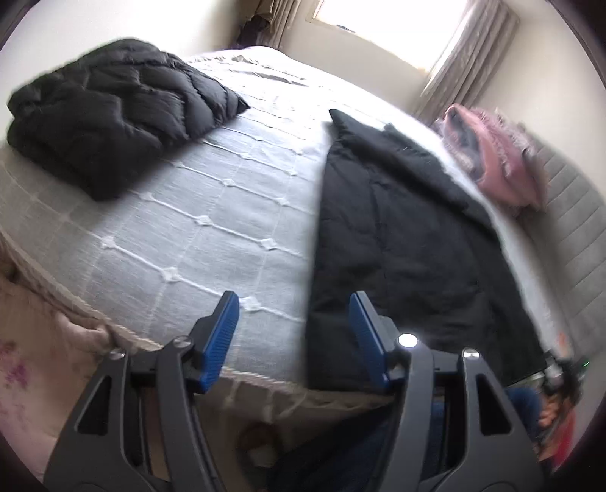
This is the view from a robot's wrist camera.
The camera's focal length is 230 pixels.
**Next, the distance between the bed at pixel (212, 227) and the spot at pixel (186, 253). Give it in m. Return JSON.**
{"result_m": 0.040}

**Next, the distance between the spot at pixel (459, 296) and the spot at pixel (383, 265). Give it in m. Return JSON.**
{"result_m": 0.146}

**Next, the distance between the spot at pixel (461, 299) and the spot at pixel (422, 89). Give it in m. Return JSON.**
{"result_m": 2.886}

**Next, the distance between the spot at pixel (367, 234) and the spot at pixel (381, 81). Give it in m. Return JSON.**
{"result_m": 2.741}

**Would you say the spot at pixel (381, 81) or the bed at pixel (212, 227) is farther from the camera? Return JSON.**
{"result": "spot at pixel (381, 81)"}

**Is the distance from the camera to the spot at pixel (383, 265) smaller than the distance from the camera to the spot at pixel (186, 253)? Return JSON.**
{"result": false}

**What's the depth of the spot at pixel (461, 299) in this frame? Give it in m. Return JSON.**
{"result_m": 0.256}

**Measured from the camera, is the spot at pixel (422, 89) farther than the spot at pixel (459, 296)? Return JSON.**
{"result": true}

